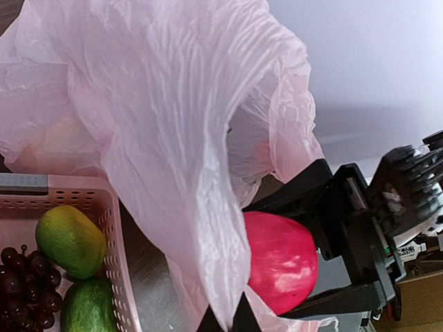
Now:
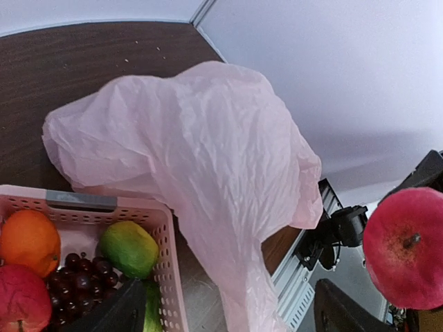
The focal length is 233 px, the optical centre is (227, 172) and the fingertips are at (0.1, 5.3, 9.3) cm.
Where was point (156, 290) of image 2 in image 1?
[107, 291]
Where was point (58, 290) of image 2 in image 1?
out of view
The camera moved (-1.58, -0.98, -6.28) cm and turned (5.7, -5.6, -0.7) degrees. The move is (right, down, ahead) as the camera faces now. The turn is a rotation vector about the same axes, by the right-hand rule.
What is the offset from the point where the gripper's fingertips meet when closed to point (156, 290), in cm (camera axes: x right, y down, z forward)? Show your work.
In image 1: (107, 291)
Lens distortion: too large to triangulate
Depth ≈ 25.0 cm
Right of the camera ≈ -8.7 cm
Down from the camera ≈ 14.4 cm
From the fingertips = (right, down, depth) − fingertips = (-8.7, 14.4, 25.0) − (0.1, 5.3, 9.3) = (-8.8, 9.1, 15.7) cm
Between the fingers? no
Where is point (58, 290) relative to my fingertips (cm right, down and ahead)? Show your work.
In image 1: out of view, so can't triangulate
Depth ≈ 17.0 cm
Right of the camera ≈ -16.9 cm
Down from the camera ≈ 11.8 cm
From the fingertips = (right, down, depth) − fingertips = (-16.9, 11.8, 17.0) − (0.1, 5.3, 9.3) = (-17.0, 6.5, 7.7) cm
Between the fingers? no
